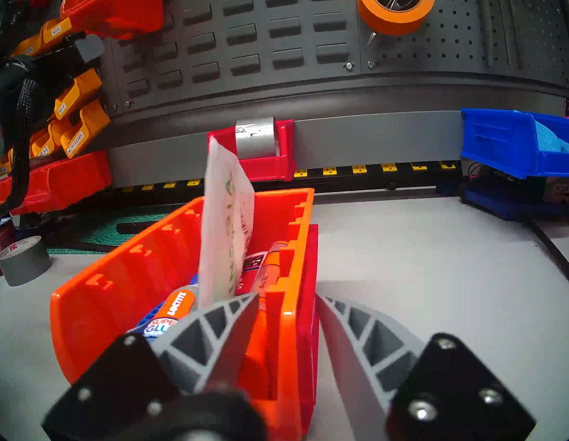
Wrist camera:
From where this photo was taken, how far away is point (171, 43)?
41.1 centimeters
Relative to the camera, is point (494, 363) nearer than point (449, 71)? Yes or no?
yes
Between point (99, 138) and point (480, 203), how far is it?
75.6 centimeters
